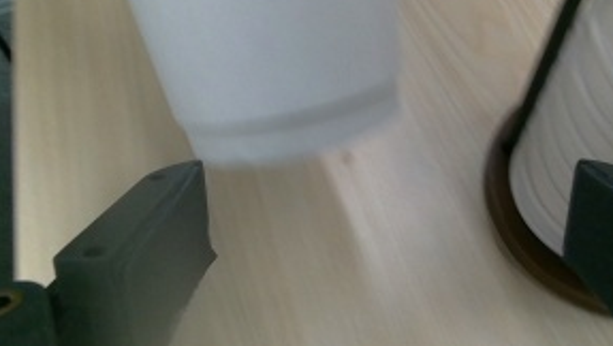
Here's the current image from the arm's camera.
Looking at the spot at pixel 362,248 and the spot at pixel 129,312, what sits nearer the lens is the spot at pixel 129,312.
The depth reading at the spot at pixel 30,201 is 0.223 m.
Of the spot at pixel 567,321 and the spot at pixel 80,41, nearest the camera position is the spot at pixel 567,321.
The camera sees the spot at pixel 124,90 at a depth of 0.248 m.
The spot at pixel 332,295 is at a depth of 0.191 m.
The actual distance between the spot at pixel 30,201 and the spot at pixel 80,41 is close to 0.097 m.
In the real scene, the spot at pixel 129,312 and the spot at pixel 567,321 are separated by 0.172 m, point to point.
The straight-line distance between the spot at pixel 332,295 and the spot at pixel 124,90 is 0.151 m.
